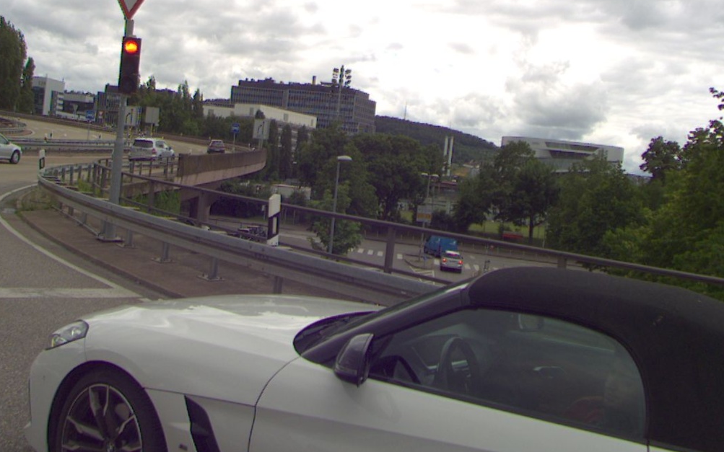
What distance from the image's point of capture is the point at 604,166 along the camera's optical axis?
200 feet

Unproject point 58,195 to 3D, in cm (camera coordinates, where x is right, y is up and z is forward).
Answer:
(-603, 57, 1377)

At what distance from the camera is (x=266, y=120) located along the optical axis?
72111 mm

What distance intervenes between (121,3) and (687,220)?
19.4 meters

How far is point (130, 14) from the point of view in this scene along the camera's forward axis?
1148 cm

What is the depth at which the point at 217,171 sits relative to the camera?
42.0 metres

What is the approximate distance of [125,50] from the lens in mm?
11208

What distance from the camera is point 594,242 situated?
175 feet

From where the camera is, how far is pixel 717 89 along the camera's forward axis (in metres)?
16.6

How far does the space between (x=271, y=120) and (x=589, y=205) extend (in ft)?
107

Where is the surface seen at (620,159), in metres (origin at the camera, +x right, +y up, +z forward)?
(19.08, 4.79, 54.04)

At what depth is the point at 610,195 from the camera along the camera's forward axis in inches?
2119

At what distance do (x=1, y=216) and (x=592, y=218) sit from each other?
45.8 metres

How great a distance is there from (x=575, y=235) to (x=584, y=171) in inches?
453

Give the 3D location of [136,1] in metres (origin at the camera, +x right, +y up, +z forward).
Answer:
(-3.78, 3.62, 11.52)

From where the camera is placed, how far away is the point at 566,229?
62556 millimetres
